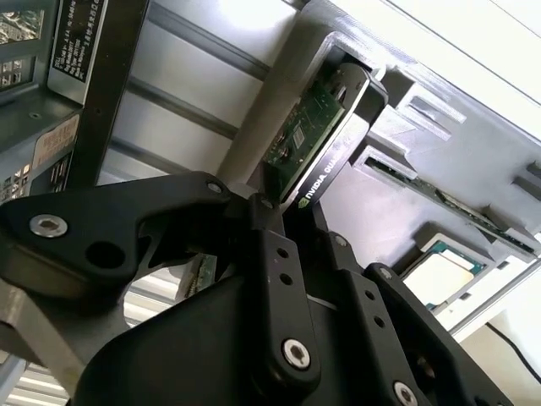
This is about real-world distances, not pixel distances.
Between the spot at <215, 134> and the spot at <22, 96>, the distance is 9.4 cm.
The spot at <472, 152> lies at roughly 20.2 cm from the camera.
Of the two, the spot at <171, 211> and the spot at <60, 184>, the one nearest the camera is the spot at <171, 211>.
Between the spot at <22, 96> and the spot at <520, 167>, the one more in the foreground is the spot at <22, 96>.
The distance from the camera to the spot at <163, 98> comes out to 18.8 cm.
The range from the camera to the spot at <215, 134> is 20.0 cm.
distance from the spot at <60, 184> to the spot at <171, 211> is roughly 13.1 cm
